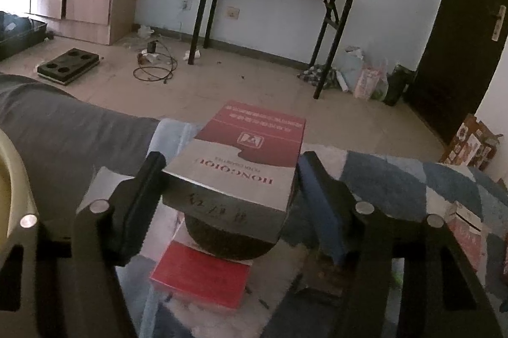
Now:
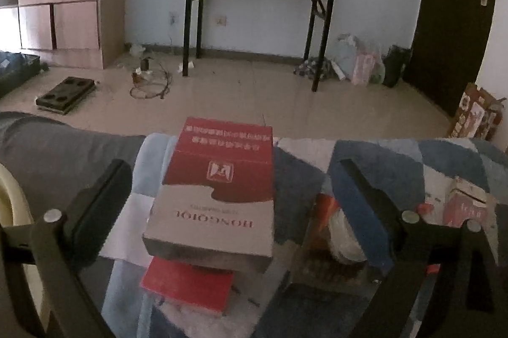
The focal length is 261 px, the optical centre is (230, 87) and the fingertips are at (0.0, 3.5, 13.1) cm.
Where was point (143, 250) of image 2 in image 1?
[153, 241]
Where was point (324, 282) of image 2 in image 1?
[334, 287]
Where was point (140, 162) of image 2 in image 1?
[154, 145]
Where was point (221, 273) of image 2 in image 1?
[237, 265]
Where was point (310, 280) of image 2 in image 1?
[325, 286]
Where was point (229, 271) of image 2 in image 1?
[246, 265]
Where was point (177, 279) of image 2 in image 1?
[189, 271]
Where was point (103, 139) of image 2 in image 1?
[113, 118]
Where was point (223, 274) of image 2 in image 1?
[238, 266]
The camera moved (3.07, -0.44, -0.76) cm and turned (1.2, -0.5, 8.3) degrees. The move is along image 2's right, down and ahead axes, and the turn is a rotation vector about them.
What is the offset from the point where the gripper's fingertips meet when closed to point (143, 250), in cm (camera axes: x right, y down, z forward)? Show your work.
In image 1: (153, 241)
Lens distortion: too large to triangulate
Estimated depth ~ 17.2 cm
Right of the camera ~ -7.1 cm
Down from the camera ~ 13.3 cm
From the fingertips = (right, down, depth) - fingertips = (-7.1, 13.3, 17.2) - (0.0, 3.5, 13.1) = (-7.1, 9.8, 4.1) cm
If I closed now, would that point be between the fingertips? no
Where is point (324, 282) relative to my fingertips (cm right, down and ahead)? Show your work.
In image 1: (334, 287)
Lens distortion: too large to triangulate
Estimated depth ~ 15.0 cm
Right of the camera ~ 7.3 cm
Down from the camera ~ 15.2 cm
From the fingertips = (right, down, depth) - fingertips = (7.3, 15.2, 15.0) - (0.0, 3.5, 13.1) = (7.3, 11.7, 1.9) cm
If I closed now, would that point be between the fingertips? no
